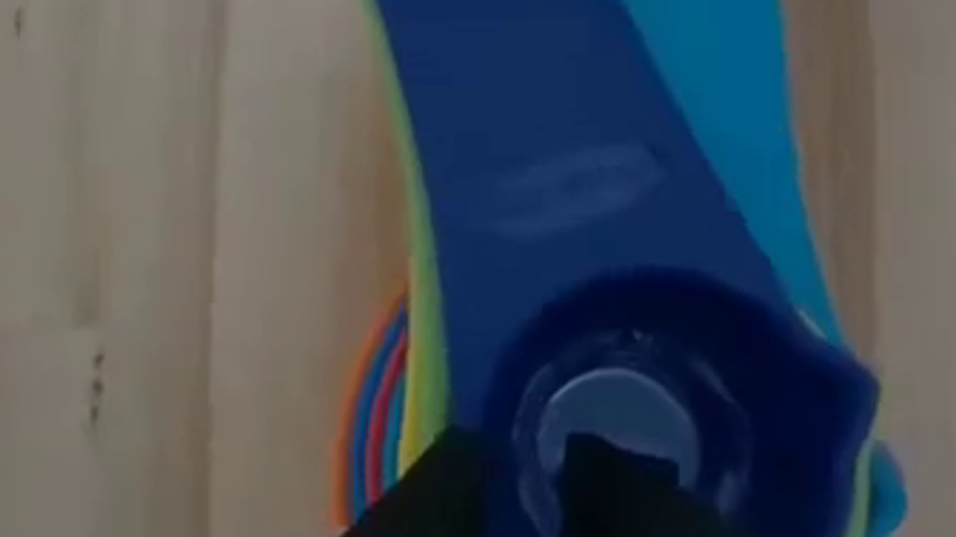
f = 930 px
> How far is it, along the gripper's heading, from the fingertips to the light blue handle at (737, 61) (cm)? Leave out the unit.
4
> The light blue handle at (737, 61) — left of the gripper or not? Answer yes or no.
no
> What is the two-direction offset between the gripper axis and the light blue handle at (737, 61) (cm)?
right by 3 and up by 5
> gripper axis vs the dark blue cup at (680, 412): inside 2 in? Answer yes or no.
yes
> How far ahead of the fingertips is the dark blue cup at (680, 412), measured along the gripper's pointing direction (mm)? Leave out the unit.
17
